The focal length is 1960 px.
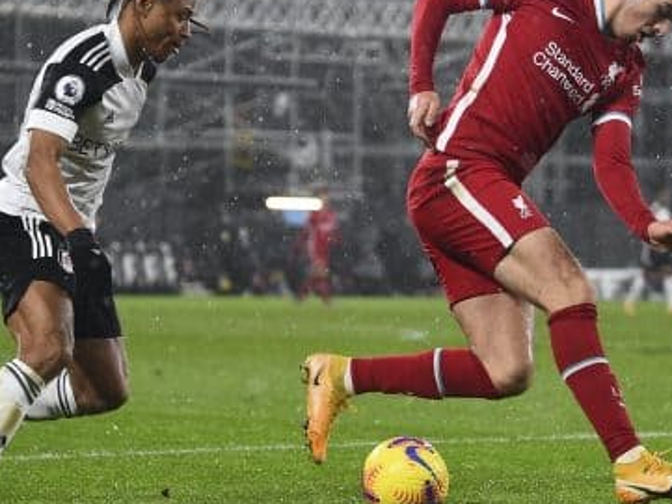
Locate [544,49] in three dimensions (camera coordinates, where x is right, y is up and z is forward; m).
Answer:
(0.65, 0.63, 6.08)

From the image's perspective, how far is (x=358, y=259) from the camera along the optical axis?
40385 millimetres

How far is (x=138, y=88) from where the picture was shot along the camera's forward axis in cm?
610

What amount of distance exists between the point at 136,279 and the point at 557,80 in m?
32.5

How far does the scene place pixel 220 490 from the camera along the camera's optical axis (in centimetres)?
689

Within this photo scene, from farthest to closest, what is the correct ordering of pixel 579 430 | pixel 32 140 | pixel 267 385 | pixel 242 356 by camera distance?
pixel 242 356 → pixel 267 385 → pixel 579 430 → pixel 32 140

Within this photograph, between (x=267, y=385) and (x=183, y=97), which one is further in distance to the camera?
(x=183, y=97)

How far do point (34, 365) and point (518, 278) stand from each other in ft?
4.84

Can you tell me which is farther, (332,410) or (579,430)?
(579,430)

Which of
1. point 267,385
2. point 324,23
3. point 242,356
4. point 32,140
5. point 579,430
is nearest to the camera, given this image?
point 32,140

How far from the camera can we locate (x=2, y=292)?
606 cm

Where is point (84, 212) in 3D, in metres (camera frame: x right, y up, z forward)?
(-0.79, 0.12, 6.16)

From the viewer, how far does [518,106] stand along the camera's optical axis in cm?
611

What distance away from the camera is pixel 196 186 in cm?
3984

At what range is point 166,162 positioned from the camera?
4004cm

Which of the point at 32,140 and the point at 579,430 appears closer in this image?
the point at 32,140

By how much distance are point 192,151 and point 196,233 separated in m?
1.90

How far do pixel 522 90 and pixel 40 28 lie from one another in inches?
1296

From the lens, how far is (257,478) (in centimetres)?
730

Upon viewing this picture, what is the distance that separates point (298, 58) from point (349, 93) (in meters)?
1.93

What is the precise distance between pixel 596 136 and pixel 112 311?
5.51 ft

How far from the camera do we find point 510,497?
667 centimetres

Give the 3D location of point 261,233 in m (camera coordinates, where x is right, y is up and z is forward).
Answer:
(-1.51, 0.38, 39.66)
